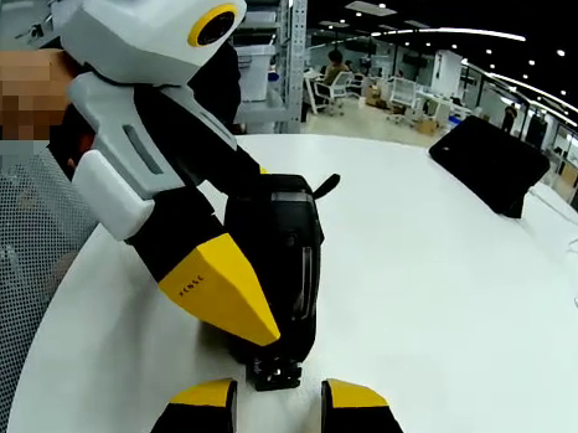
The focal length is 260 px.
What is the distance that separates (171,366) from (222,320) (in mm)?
76

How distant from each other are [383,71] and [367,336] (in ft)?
19.647

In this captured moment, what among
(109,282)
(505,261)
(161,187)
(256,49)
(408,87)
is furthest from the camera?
(408,87)

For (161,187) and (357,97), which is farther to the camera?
(357,97)

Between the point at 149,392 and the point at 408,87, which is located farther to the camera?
the point at 408,87

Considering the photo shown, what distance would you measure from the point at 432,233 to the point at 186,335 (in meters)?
0.254

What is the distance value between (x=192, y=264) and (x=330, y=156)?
36.3cm

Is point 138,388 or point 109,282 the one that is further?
point 109,282

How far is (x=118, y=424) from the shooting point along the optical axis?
0.088 m

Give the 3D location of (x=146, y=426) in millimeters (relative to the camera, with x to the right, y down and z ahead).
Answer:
(-77, 111, 92)

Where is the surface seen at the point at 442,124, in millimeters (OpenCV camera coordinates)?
(2543, -1615, 3684)

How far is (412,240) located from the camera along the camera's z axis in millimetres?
244

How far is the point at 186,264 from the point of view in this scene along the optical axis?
0.269 ft

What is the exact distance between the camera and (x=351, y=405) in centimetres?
7.4

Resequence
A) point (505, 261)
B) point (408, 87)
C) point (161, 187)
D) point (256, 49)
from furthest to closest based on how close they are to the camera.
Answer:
point (408, 87) > point (256, 49) > point (505, 261) > point (161, 187)

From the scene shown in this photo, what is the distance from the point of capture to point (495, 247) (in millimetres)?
246

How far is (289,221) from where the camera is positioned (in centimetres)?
11.6

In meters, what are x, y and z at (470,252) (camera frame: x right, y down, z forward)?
(0.197, 0.032, 0.234)

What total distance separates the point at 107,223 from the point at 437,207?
1.134ft

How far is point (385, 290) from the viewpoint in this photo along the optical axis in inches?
7.38

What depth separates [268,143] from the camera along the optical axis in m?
0.459

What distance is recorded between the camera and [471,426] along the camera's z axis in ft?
0.303

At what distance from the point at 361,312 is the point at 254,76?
3.478 ft
